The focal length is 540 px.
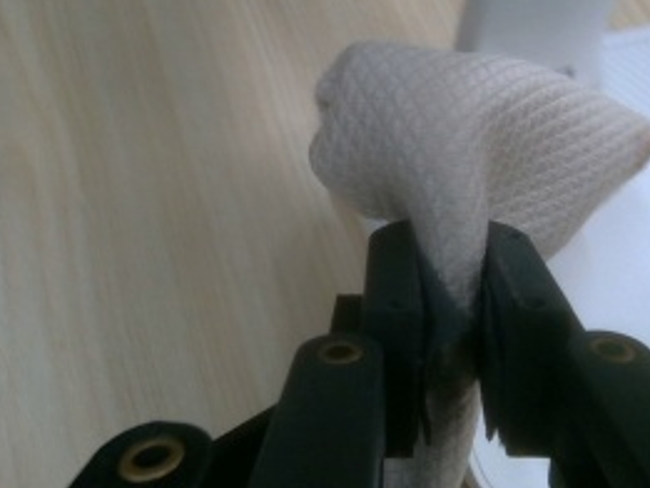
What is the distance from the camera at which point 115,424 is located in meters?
0.14

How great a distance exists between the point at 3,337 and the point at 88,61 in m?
0.08

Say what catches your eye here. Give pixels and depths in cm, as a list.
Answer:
- white woven cloth (479,140): 8.7 cm

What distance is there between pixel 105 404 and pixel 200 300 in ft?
0.11

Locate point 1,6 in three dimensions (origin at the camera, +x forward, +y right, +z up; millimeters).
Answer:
(174, -97, 72)

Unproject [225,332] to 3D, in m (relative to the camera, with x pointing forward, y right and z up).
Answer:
(0.146, -0.025, -0.023)

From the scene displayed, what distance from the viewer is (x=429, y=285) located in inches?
3.37

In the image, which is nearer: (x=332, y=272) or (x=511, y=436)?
(x=511, y=436)

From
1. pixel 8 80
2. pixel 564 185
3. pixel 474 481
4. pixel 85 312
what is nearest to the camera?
pixel 564 185

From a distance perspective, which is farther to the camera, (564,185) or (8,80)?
(8,80)

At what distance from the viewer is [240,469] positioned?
63 millimetres

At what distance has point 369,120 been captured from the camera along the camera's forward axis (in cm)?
8.8

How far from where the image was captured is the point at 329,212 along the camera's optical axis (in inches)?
6.27

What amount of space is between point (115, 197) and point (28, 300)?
0.03 metres

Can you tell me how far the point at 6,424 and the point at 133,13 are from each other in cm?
12.3

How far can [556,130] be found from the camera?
0.300 feet

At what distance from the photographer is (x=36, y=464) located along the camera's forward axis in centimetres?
13.3

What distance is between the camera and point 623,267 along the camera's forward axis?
14.5 centimetres
